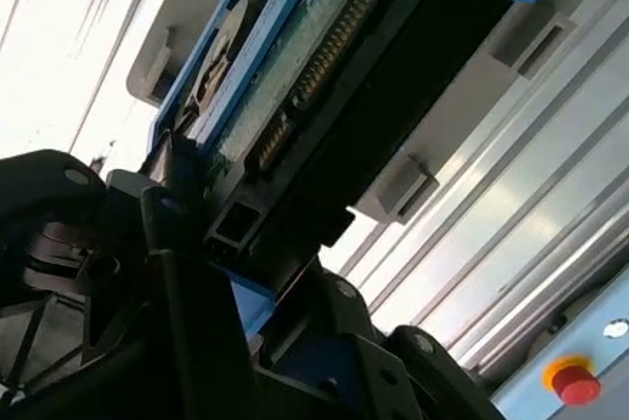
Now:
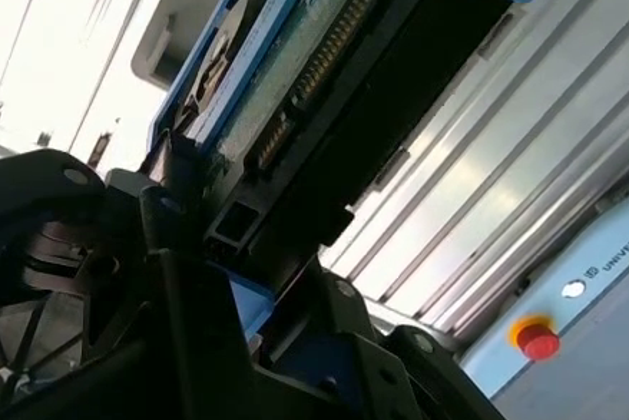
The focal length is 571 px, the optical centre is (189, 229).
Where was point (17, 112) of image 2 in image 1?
[0, 134]
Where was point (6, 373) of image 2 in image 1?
[1, 390]
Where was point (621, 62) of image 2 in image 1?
out of view
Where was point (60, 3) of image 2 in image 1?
[47, 14]
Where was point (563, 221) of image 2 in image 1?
[604, 252]
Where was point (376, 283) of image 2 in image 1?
[396, 317]
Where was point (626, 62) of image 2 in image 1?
out of view
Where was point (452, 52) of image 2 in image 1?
on the gripper
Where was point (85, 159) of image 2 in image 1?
hidden
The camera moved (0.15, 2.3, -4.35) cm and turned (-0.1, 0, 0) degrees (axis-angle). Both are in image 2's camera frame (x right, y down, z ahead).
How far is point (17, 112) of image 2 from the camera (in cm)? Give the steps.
In image 1: (0, 134)
Lens distortion: small
Without the rotation = (0, 134) rotated by (0.1, 0, 0) degrees = (0, 133)
Parallax in y = 133 - 112 = 21 px
Pixels from centre = 133 - 229 = -96 px
Depth = (focal length * move down - pixels from centre * move ahead) / parallax = (571 * 2.3 - (-96) * (-4.35)) / 21 = (1313.3 - 417.6) / 21 = 895.7 / 21 = 42.7 cm
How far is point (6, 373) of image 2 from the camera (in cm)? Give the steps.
In image 1: (1, 390)
Lens distortion: small
Without the rotation = (1, 390) rotated by (0.1, 0, 0) degrees = (1, 389)
Parallax in y = 389 - 373 = 16 px
Pixels from centre = 389 - 229 = 160 px
Depth = (focal length * move down - pixels from centre * move ahead) / parallax = (571 * 2.3 - 160 * (-4.35)) / 16 = (1313.3 - (-696)) / 16 = 2009.3 / 16 = 125.6 cm
